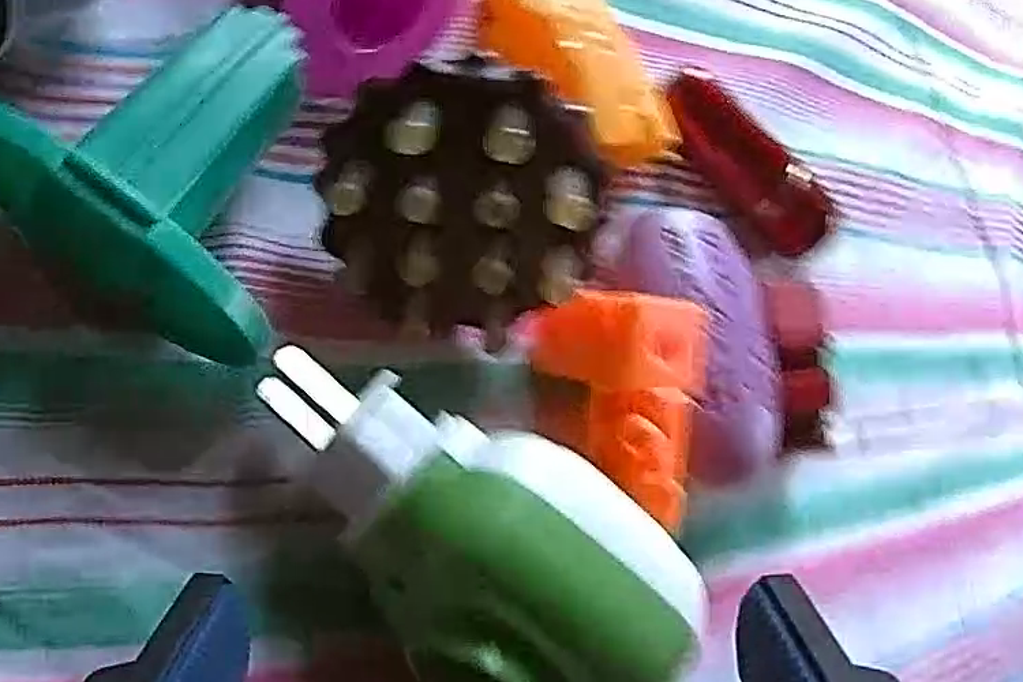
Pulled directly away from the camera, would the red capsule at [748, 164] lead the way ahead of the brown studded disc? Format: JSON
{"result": "yes"}

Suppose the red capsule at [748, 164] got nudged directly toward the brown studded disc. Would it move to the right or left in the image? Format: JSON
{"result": "left"}

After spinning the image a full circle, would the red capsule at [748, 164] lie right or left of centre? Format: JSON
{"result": "right"}

